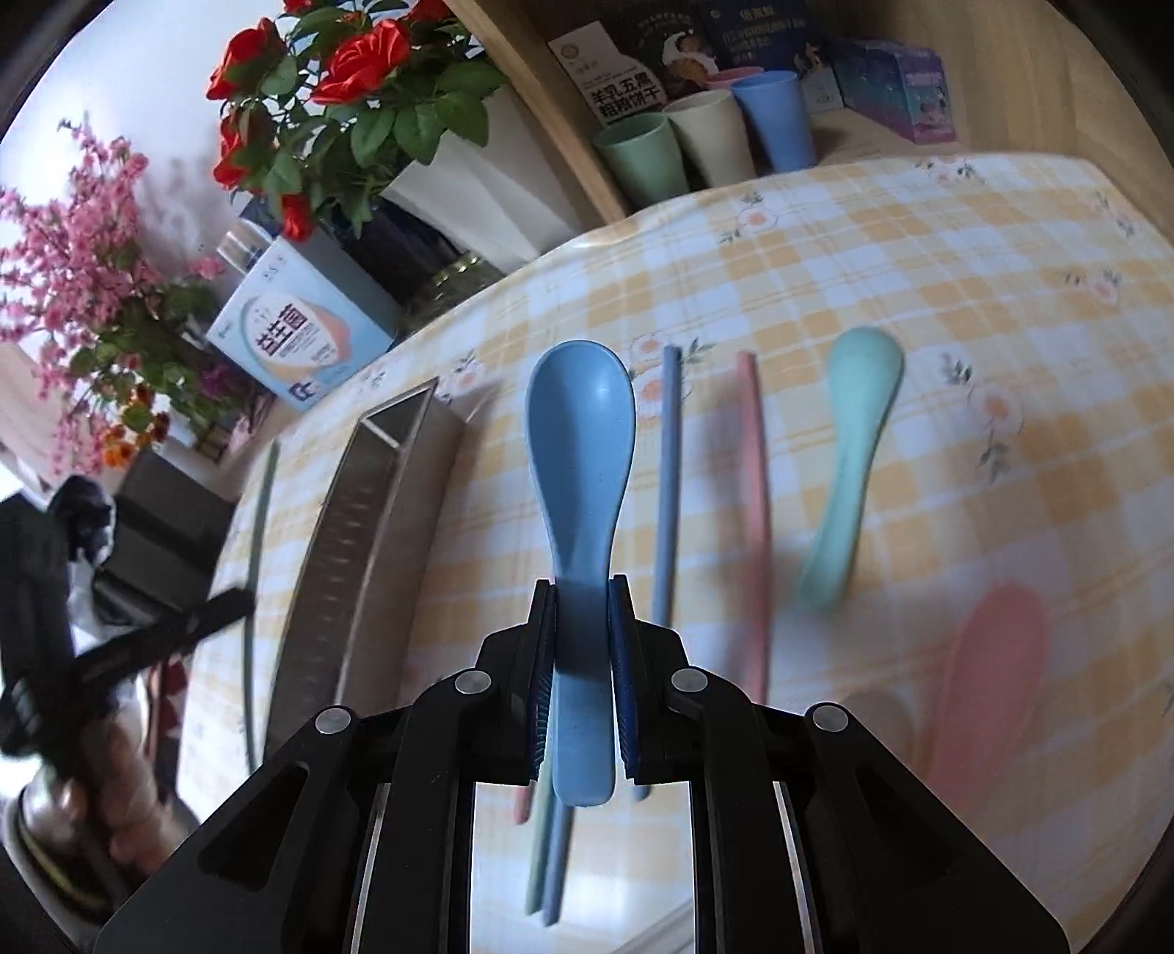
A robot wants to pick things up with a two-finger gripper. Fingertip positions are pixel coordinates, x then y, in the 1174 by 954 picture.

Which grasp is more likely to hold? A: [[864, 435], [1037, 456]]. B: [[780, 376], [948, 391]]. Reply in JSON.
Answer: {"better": "B", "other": "finger_hits_object"}

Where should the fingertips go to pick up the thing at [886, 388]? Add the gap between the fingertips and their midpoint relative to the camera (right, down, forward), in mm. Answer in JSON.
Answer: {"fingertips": [[806, 415], [909, 428]], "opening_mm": 47, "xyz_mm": [118, -28, 165]}

